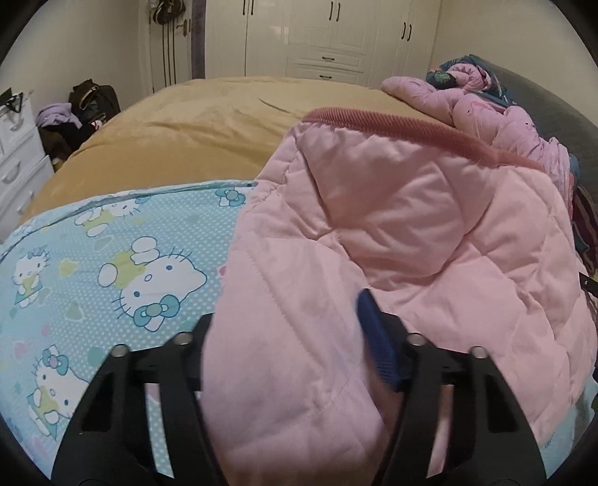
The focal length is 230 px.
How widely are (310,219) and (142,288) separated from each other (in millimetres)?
177

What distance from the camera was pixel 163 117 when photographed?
51.6 cm

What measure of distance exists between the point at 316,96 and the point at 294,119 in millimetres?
379

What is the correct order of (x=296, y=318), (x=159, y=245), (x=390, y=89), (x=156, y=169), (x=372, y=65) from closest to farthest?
(x=296, y=318) < (x=159, y=245) < (x=156, y=169) < (x=390, y=89) < (x=372, y=65)

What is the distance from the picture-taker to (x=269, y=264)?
12.8 cm

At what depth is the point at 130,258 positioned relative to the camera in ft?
0.675

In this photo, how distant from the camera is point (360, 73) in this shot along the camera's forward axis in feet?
6.155

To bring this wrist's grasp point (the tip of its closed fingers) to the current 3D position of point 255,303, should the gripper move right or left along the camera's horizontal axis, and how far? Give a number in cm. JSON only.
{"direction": "left", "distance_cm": 2.1}

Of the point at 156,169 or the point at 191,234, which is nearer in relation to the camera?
the point at 191,234

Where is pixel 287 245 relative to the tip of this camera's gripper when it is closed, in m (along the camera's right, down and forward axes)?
(-0.007, -0.030, 0.012)

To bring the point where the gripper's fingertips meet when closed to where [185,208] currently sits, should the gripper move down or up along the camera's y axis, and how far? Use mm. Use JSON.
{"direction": "up", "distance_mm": 72}

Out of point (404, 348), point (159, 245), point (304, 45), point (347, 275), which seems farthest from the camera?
point (304, 45)

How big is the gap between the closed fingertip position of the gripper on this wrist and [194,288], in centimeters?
11.9

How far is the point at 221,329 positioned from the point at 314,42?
2422 millimetres

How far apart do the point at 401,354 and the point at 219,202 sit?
0.265m

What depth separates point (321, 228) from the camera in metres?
0.147

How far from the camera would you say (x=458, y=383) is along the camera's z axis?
5.6cm

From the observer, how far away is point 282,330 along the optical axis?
0.329 ft

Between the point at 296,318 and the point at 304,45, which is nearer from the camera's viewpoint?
the point at 296,318

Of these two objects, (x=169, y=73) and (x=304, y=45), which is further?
(x=169, y=73)

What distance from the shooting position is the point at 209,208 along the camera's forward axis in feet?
0.890

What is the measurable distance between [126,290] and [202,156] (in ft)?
0.865

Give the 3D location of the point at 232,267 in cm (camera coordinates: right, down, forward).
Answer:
(-3.6, 1.6, 12.2)

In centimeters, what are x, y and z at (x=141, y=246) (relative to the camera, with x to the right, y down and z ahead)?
(-17.9, 1.0, 21.9)

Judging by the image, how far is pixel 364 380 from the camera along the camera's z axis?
0.091 m

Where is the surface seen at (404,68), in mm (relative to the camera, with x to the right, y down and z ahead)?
(1156, -1852, 1819)

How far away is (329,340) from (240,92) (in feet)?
3.091
